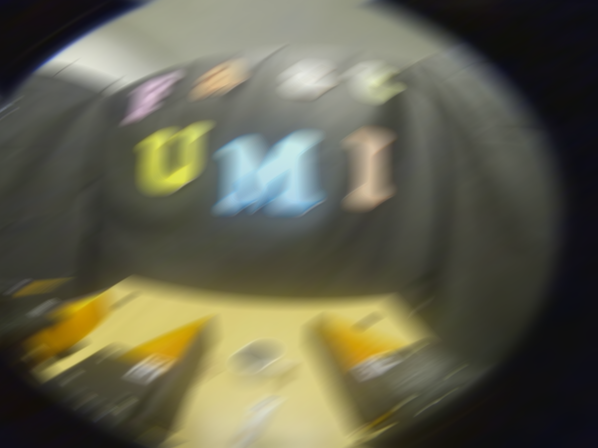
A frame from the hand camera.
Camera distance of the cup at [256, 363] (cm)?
about 32.3 centimeters

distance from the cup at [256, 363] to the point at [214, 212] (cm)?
about 59.5 centimeters

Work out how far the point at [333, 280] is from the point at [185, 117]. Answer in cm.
about 99.0 centimeters

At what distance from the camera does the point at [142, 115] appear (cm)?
about 59.1 centimeters

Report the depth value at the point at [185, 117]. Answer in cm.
about 63.3 centimeters

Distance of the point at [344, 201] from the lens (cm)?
about 72.5 centimeters

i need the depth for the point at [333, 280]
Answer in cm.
about 76.7 centimeters

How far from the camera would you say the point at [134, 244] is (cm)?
about 67.0 centimeters

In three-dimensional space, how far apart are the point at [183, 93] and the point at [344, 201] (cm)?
about 89.2 centimeters

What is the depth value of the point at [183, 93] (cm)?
about 60.7 centimeters

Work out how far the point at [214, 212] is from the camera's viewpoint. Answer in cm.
about 70.2 centimeters

